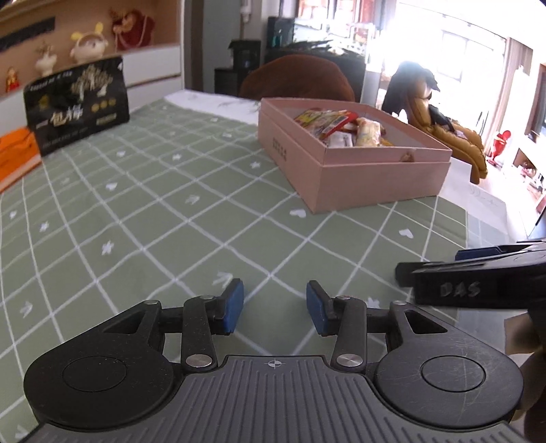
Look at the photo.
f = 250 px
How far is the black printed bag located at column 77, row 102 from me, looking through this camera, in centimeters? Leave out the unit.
36.6

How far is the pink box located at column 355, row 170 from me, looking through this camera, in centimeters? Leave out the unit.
22.5

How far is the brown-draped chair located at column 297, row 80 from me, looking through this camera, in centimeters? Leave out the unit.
94.4

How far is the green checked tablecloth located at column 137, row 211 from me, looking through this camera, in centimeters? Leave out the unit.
23.2

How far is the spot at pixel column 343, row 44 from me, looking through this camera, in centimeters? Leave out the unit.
175.9

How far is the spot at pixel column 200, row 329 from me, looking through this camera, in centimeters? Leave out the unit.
7.7

